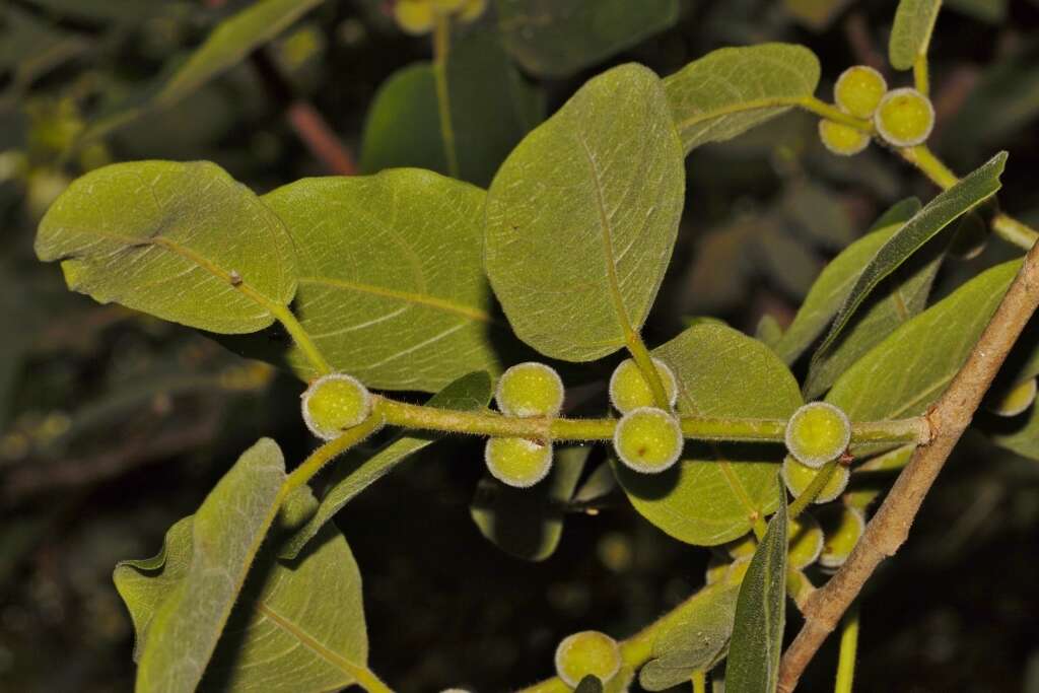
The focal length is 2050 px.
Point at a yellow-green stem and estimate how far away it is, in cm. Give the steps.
Pixel: (607, 425)
Edge pixels: (383, 417), (926, 433)
Span in pixels = sqrt((926 - 383)**2 + (433 - 417)**2) = 543 px
Actual span ~ 7.7 cm
Distance from the camera = focal length * actual span / span in pixels = 2050 * 7.7 / 543 = 29.1 cm
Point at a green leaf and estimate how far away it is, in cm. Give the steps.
Pixel: (587, 218)
Edge pixels: (548, 353), (633, 64)
Span in pixels = sqrt((633 - 548)**2 + (353 - 64)**2) = 301 px
Actual span ~ 4.3 cm
Distance from the camera = focal length * actual span / span in pixels = 2050 * 4.3 / 301 = 29.3 cm
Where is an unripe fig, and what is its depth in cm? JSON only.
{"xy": [648, 439], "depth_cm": 28.7}
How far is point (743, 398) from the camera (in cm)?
31.1
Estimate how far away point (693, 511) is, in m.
0.316
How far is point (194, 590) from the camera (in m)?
0.263
